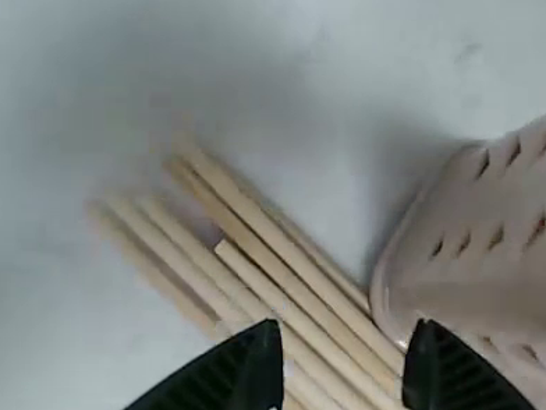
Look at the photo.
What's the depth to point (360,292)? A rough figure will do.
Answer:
It's roughly 23 centimetres from the lens.
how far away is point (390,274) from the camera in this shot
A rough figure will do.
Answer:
Depth: 21 centimetres.
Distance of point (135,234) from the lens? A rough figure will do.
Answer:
22 centimetres from the camera.
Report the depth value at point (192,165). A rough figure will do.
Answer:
Looks like 22 centimetres.
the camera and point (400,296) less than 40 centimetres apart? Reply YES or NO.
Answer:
YES
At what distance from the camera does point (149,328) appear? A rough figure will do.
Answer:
It's roughly 22 centimetres from the lens.
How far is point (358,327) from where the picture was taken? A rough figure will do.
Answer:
It's 22 centimetres away.
